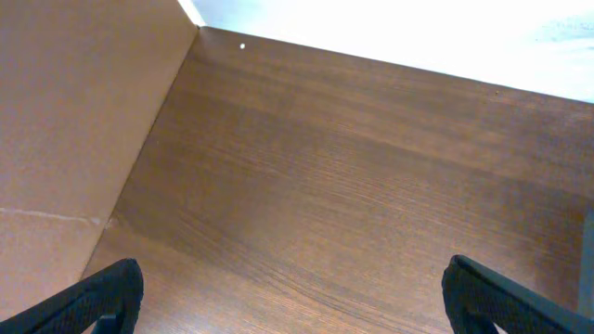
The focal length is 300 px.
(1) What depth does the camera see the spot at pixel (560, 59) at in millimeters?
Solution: 402 mm
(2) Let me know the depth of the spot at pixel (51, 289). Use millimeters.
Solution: 475 mm
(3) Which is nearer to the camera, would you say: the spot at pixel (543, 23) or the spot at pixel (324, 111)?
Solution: the spot at pixel (543, 23)
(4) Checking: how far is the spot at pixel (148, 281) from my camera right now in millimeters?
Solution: 498 mm
